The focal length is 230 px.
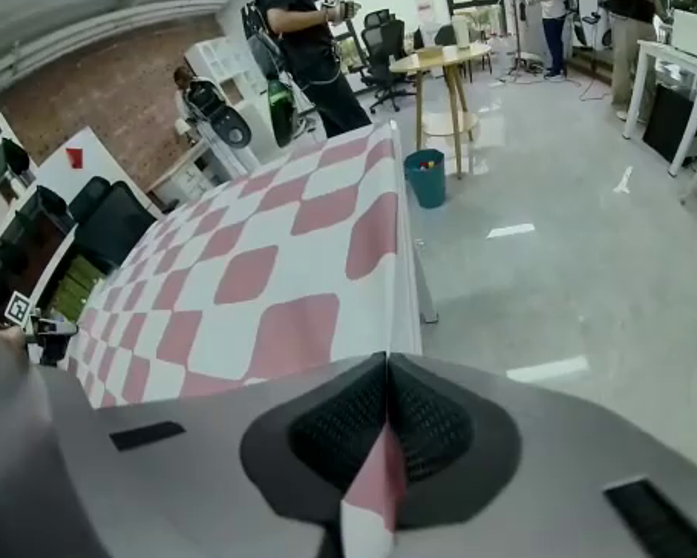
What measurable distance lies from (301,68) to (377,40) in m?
1.889

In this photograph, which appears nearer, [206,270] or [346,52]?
[206,270]

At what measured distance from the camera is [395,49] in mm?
1960

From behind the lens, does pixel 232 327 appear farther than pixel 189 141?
No

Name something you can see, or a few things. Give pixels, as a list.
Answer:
- leg [425,296]

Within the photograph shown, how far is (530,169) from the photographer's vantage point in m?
1.191

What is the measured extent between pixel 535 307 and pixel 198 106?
3.141 meters

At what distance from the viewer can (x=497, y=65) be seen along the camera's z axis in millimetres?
2383

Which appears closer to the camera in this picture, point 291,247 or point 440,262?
point 291,247

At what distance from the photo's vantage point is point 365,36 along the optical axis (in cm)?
184.0

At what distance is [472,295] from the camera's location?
101.0 cm

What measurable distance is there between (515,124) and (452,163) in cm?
86.2

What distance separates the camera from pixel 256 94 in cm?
346.7

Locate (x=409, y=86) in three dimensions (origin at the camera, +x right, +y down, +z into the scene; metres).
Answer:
(0.888, -3.040, 2.843)

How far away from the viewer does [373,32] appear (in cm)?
178.4

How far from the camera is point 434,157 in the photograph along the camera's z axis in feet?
3.877

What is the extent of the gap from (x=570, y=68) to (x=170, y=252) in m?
5.010

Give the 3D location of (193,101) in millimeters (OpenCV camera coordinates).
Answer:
(-1617, -1654, 1742)
